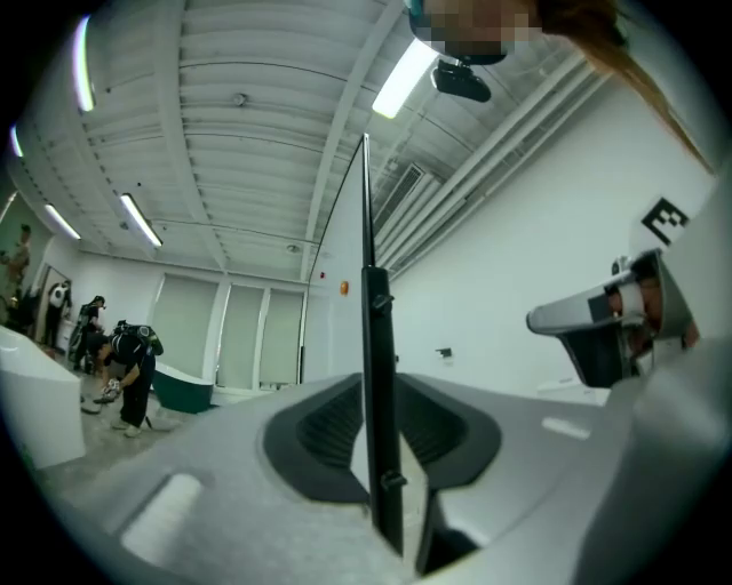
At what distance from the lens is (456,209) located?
1.717m

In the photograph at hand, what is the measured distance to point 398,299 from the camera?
9.174ft

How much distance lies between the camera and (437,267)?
2099mm

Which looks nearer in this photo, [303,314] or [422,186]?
[422,186]

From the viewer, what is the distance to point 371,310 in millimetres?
203

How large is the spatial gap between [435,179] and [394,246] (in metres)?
0.999

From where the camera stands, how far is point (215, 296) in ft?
8.647

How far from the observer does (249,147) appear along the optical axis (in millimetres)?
1108

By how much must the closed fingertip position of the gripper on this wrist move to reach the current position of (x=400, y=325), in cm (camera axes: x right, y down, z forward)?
(43.5, 48.1, 251.8)

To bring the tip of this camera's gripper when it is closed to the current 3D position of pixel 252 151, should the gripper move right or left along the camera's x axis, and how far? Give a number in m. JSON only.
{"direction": "left", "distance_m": 1.126}

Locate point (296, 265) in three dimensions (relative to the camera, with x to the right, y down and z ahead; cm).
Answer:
(-141.8, -47.4, 306.1)

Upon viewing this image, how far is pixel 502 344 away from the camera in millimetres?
1211

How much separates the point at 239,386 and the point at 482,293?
12.601 ft

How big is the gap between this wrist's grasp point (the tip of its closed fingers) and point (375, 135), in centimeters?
175.0

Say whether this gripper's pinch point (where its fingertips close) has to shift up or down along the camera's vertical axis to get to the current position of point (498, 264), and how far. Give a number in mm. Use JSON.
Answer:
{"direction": "up", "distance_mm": 294}

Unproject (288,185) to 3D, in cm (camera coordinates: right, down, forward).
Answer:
(-89.5, -113.0, 157.3)

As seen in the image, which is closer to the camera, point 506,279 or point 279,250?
point 506,279

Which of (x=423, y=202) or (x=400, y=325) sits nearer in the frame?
(x=423, y=202)

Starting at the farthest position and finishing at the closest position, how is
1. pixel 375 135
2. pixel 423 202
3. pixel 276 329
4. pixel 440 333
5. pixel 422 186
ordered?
pixel 276 329
pixel 440 333
pixel 423 202
pixel 422 186
pixel 375 135

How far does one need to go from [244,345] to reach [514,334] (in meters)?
3.823

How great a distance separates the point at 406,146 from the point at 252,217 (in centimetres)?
201.6

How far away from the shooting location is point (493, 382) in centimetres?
119.6

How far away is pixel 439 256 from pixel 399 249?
554 millimetres

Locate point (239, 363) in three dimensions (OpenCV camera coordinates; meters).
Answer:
(-2.352, 1.300, 2.477)

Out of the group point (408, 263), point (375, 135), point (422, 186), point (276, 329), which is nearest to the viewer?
point (375, 135)

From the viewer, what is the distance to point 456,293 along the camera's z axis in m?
1.763

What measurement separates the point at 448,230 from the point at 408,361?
1.806m
